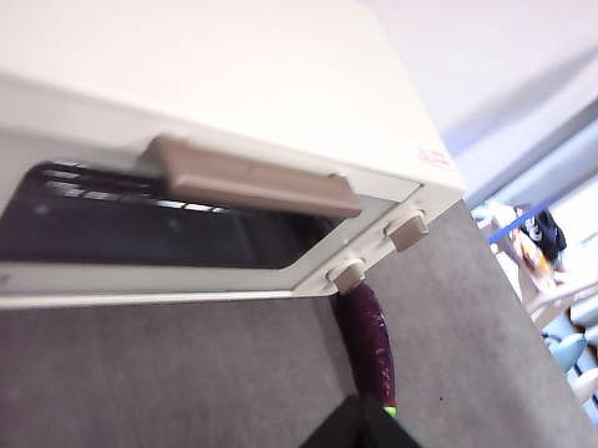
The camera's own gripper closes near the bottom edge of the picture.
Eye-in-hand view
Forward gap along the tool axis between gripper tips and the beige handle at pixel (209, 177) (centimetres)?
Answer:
The beige handle at pixel (209, 177): 16.3 centimetres.
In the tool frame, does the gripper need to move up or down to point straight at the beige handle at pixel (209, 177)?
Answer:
Go up.
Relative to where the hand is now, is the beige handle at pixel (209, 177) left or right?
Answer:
Going by the photo, left.
